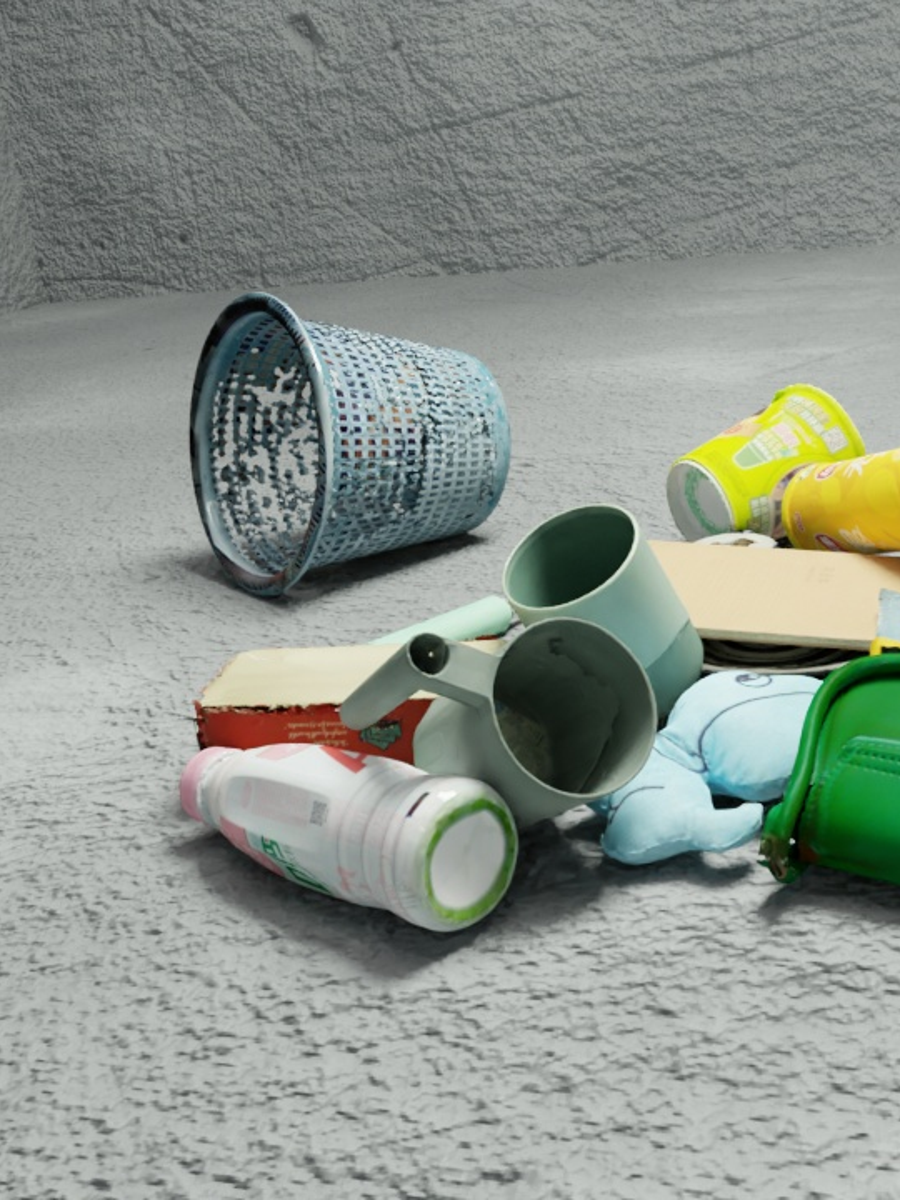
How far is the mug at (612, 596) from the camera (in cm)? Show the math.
Edges: (517, 544), (701, 674)
Physical span ≈ 12.6 cm
Span in pixels = √((701 - 517)² + (674 - 544)²) = 225 px
Focal length ≈ 1530 px
Distance = focal length · physical span / span in pixels = 1530 · 12.6 / 225 = 85.7 cm
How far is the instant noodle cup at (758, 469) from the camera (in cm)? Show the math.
Edges: (678, 530), (848, 414)
Physical span ≈ 15.4 cm
Span in pixels = √((848 - 678)² + (530 - 414)²) = 206 px
Distance = focal length · physical span / span in pixels = 1530 · 15.4 / 206 = 114.4 cm
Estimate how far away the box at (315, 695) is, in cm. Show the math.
Edges: (203, 689), (431, 707)
Physical span ≈ 12.4 cm
Span in pixels = √((431 - 203)² + (707 - 689)²) = 229 px
Distance = focal length · physical span / span in pixels = 1530 · 12.4 / 229 = 82.8 cm
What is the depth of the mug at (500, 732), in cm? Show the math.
Edges: (340, 718), (658, 718)
Physical span ≈ 14.8 cm
Span in pixels = 658 - 340 = 318 px
Distance = focal length · physical span / span in pixels = 1530 · 14.8 / 318 = 71.2 cm
